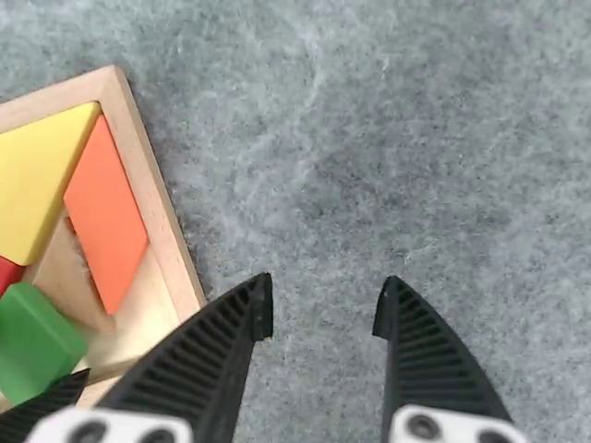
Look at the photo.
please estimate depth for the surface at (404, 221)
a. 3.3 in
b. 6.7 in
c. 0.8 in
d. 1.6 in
b
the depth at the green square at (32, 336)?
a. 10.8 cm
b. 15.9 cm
b
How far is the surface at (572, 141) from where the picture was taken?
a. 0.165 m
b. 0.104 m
a
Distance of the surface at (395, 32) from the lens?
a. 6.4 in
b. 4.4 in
a
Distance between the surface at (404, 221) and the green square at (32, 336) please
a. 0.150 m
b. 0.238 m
a
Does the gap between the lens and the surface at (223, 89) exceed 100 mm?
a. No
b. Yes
b
